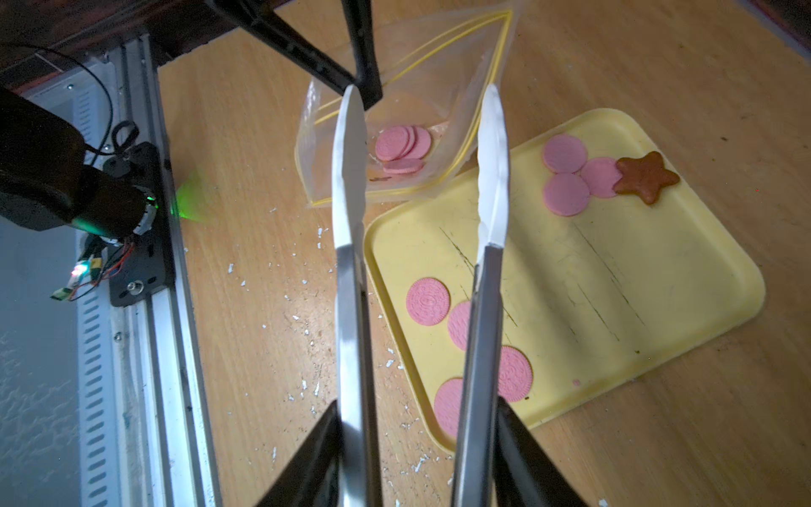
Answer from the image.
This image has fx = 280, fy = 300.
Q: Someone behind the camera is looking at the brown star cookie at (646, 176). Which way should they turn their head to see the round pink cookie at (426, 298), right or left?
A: left
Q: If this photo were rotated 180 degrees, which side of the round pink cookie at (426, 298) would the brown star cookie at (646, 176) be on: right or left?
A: left
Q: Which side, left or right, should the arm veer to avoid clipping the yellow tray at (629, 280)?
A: left
